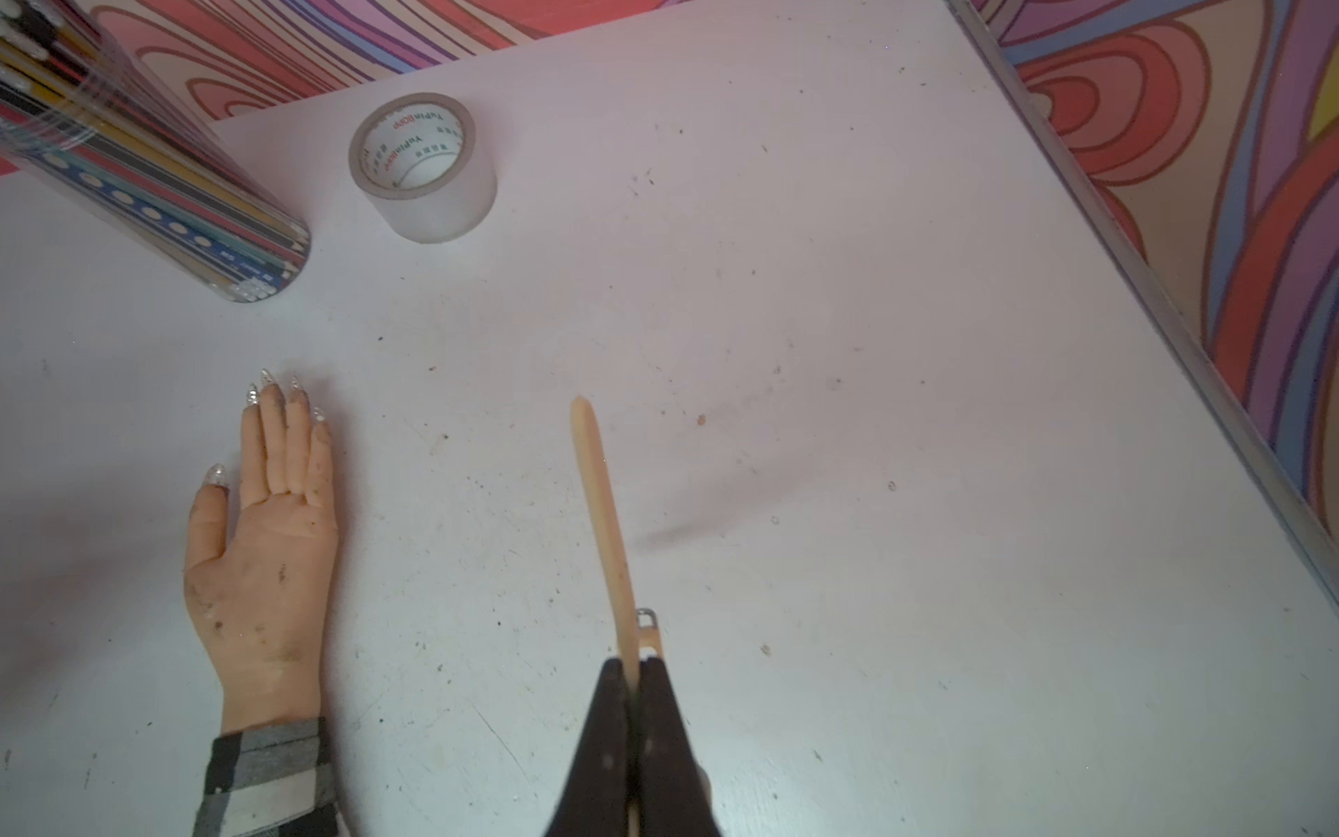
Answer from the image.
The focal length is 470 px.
How broad is the tape roll?

88 mm

How much distance separates the camera from the tape roll?

388 mm

